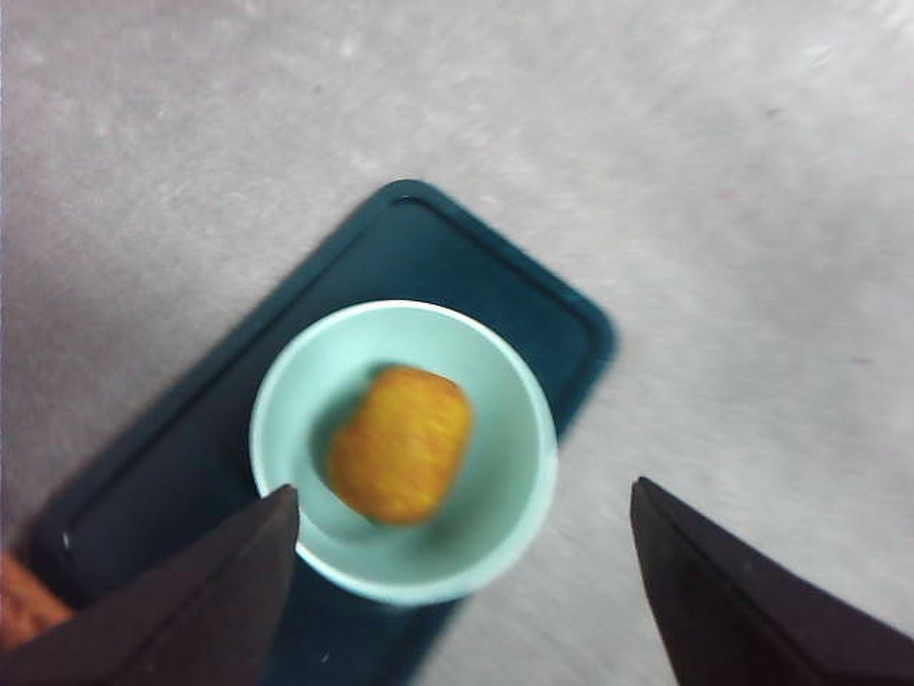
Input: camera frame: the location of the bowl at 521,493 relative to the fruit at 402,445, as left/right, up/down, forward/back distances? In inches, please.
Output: right 2.0; down 0.8; forward 0.1
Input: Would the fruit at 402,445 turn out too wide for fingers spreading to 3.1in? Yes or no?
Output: no
